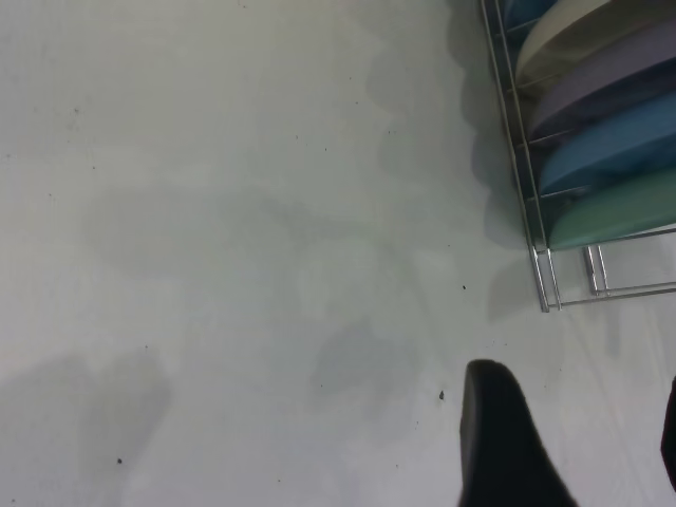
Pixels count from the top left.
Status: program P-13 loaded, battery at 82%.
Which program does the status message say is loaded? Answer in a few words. Program P-13
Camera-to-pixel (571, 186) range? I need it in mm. 417
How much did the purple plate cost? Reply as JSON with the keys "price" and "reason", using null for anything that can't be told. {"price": null, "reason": "The photo doesn't show what the plate cost."}
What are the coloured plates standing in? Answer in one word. Rack
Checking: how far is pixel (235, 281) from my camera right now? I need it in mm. 254
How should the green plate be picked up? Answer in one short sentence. Grip it gently by its exposed rim and lift it slowly so it doesn't knock the plate beside it.
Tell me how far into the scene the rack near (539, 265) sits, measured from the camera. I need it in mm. 452
